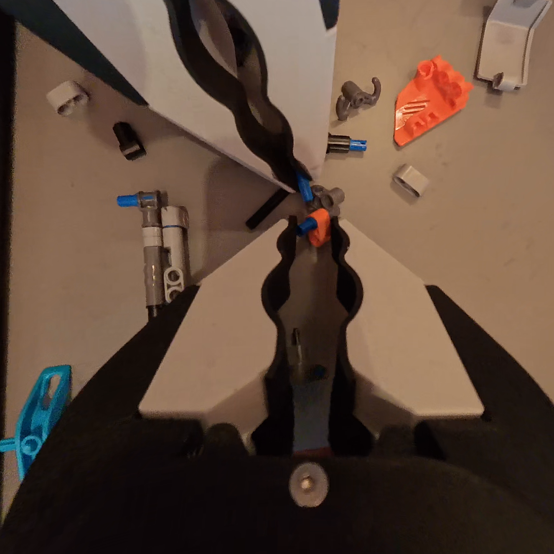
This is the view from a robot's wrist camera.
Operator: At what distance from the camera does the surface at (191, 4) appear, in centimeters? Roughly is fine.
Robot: 10 cm
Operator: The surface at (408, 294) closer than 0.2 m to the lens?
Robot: yes
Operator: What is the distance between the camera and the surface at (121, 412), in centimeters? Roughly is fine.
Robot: 7 cm
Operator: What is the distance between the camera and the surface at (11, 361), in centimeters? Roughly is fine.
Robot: 16 cm
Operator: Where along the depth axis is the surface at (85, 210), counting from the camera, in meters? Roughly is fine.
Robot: 0.16 m
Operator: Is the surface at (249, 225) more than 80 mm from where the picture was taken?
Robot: yes
